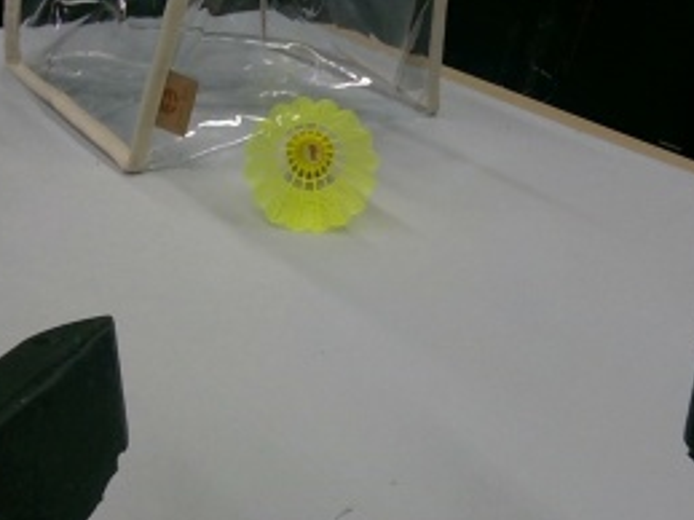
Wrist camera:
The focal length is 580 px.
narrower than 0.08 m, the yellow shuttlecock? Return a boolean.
true

